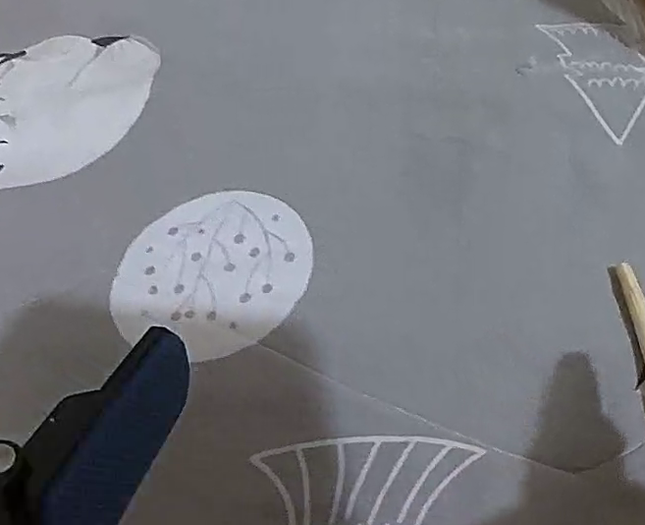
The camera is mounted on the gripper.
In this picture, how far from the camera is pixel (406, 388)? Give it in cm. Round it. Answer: 15 cm
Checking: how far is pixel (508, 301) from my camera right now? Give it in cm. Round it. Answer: 15 cm
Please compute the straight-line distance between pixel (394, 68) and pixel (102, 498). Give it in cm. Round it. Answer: 17 cm
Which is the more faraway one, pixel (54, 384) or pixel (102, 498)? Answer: Pixel (54, 384)
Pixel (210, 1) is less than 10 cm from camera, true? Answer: No
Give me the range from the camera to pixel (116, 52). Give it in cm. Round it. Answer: 24 cm
